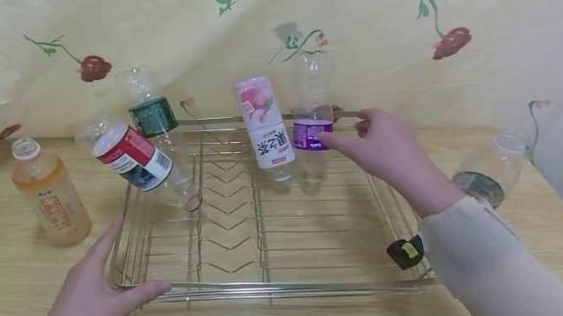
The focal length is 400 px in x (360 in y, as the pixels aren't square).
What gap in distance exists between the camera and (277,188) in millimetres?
708

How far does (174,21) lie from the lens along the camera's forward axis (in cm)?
57.5

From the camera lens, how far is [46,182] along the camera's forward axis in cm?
47.8

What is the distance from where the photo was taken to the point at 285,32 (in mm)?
620

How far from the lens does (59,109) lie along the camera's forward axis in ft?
2.240

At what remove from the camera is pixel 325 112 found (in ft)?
2.084

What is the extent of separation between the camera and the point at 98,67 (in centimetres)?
62.5

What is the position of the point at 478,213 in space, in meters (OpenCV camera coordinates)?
(0.178, 0.054, 0.404)

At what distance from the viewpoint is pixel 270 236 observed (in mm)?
628

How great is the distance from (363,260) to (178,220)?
285 millimetres

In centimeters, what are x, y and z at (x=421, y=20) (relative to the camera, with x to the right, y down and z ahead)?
(21.7, -23.9, 62.8)

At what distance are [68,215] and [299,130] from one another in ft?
1.217

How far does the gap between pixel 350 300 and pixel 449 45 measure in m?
0.453

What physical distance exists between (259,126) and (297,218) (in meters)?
0.174

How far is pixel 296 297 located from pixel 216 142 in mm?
294

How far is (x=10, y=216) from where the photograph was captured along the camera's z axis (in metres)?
0.625

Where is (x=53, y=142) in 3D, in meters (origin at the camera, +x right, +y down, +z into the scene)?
(-0.458, -0.031, 0.747)
